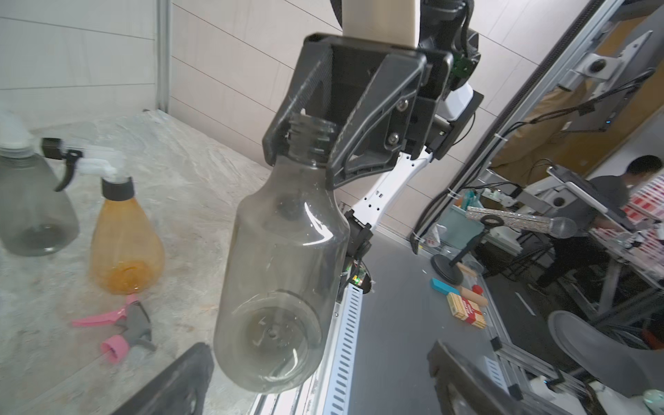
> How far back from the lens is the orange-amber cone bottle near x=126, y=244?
That's 33.0 centimeters.
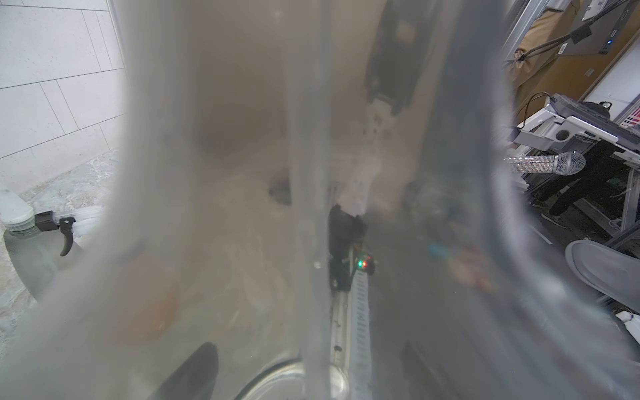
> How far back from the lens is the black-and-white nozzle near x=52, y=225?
That's 29.4 centimeters.
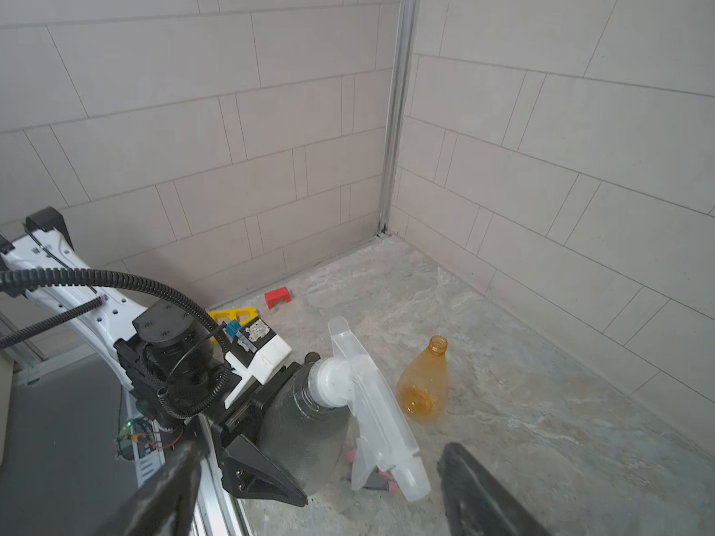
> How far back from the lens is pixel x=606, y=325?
That's 66.2 centimeters.
